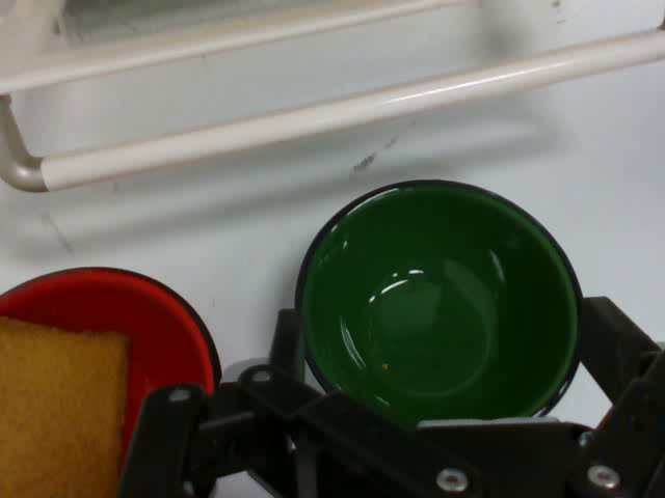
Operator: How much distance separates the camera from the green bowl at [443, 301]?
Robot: 38.3cm from the camera.
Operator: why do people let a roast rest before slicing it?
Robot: resting helps the meat hold on to its juices so less runs out when you cut it.
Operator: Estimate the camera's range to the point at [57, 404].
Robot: I'd say 32.4cm.
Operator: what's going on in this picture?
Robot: a black gripper is reaching around a green bowl on a white surface, next to a red bowl with a brownish-orange block in it and some white bars.
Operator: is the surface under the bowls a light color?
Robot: yes, it's whitish
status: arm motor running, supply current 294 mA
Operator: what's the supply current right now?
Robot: the supply current is 294 mA.
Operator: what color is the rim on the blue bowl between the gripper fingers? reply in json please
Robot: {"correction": "the bowl between the gripper fingers is green, not blue", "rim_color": "black"}
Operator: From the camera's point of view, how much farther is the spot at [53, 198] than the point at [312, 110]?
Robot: About 11.8cm.
